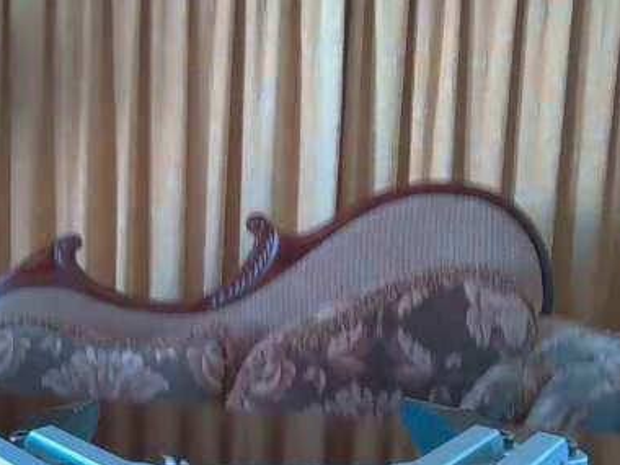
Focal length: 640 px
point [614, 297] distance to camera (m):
2.4
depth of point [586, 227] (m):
2.4
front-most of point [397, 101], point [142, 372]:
point [142, 372]
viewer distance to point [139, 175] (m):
2.4
